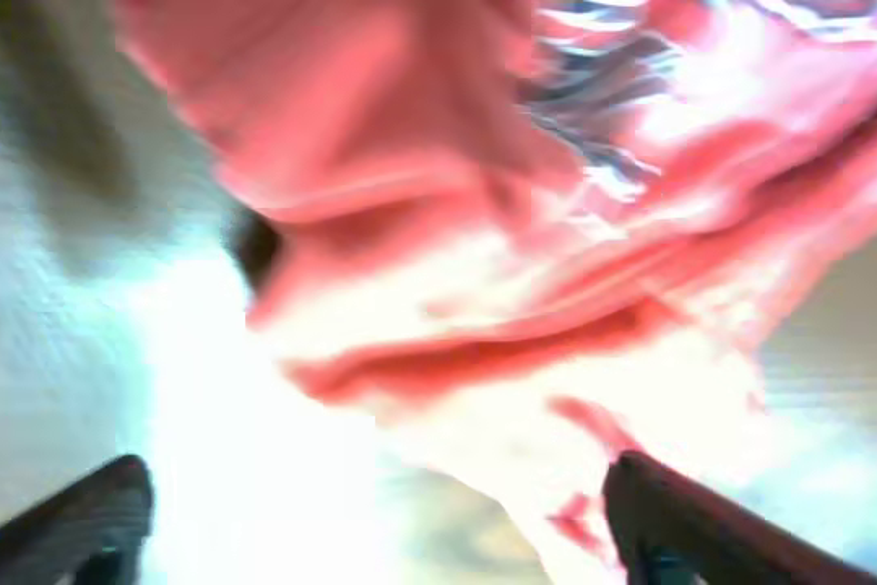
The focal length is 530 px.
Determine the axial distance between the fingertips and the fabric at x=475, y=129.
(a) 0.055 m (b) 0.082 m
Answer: (a)
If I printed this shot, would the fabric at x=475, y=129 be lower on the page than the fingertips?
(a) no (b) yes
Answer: (a)
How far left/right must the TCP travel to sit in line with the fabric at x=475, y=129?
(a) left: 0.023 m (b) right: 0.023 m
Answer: (b)
